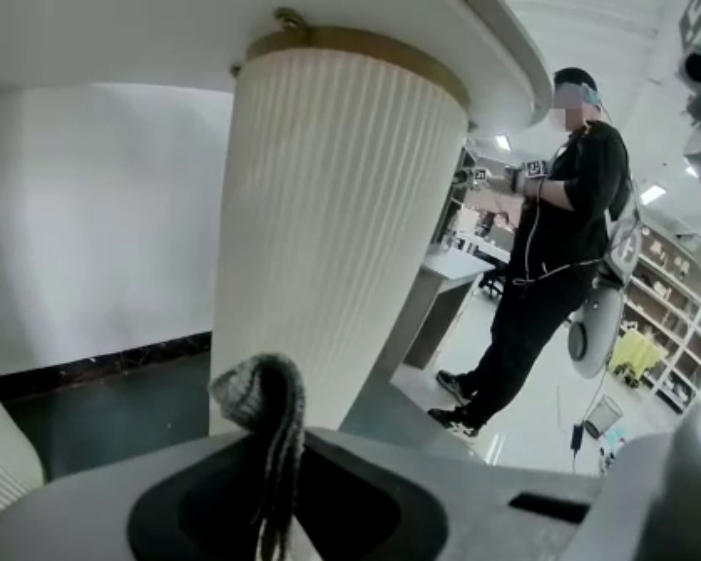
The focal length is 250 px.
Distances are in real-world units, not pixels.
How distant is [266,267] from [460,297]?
4.418ft

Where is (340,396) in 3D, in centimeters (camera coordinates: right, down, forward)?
(-1.0, 17.6, 36.6)

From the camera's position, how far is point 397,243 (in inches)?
10.77

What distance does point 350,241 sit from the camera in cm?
24.6

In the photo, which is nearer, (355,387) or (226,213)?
(226,213)

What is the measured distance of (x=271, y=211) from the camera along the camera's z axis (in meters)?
0.226

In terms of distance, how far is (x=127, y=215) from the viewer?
0.400m

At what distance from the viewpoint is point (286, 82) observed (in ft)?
0.619

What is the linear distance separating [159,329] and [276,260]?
56.4 centimetres

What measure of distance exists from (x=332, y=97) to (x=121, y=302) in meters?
0.620

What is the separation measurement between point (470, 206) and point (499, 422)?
2.812m

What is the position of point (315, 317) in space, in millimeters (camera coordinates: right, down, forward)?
(-37, 40, 269)

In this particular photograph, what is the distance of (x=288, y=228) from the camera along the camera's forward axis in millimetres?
230

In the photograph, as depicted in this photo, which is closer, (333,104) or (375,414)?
(333,104)

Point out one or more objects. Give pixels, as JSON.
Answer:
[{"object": "grey cloth", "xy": [268, 416]}]

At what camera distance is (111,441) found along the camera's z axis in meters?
0.327

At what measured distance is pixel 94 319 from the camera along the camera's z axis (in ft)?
1.292

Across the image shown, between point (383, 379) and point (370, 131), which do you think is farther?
point (383, 379)
